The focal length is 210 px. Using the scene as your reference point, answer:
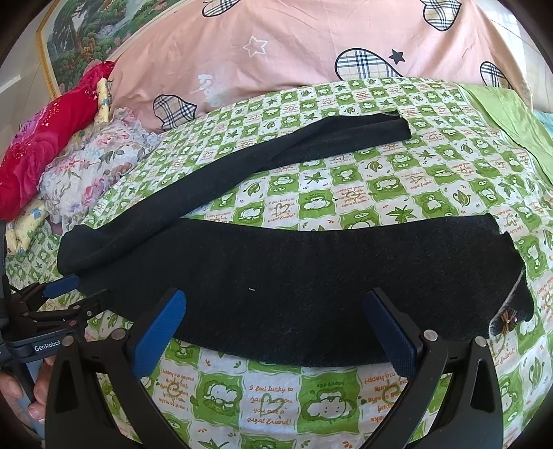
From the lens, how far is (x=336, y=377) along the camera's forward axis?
0.109 m

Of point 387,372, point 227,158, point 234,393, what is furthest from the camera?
point 227,158

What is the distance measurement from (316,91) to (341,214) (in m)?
0.366

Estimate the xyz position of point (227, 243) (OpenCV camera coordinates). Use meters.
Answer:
(-0.048, 0.017, 0.217)

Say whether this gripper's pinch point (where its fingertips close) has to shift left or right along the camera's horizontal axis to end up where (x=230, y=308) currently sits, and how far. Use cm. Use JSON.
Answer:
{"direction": "left", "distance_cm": 3.8}

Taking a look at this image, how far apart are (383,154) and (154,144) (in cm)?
62.3

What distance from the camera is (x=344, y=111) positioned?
363 mm

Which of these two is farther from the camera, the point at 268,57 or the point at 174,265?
the point at 268,57

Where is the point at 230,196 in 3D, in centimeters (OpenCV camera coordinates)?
(-5.9, -4.3, 28.5)

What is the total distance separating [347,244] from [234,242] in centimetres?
11.1

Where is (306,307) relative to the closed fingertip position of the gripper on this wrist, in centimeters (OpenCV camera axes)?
(2.3, 2.3, 2.0)

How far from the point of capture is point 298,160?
304 mm

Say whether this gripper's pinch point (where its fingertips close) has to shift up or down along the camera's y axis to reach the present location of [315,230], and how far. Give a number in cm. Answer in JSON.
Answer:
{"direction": "up", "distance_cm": 3.4}

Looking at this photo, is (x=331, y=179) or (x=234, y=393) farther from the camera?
(x=331, y=179)

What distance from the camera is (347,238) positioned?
17.6cm

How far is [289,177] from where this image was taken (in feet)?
0.915

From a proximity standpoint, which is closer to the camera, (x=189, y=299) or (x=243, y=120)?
(x=189, y=299)

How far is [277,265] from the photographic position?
0.184m

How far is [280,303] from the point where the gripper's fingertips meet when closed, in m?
0.037

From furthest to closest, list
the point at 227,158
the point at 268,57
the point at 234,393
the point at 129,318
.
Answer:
the point at 268,57 → the point at 227,158 → the point at 129,318 → the point at 234,393

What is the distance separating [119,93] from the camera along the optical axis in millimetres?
460

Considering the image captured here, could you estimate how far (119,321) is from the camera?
0.182 m

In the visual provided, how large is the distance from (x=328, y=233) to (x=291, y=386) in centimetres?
13.2

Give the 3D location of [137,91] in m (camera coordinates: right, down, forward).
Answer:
(-0.444, -0.442, 0.473)

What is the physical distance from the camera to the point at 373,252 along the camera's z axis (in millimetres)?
156

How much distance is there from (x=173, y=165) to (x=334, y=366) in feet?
1.510

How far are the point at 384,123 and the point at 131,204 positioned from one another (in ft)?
1.625
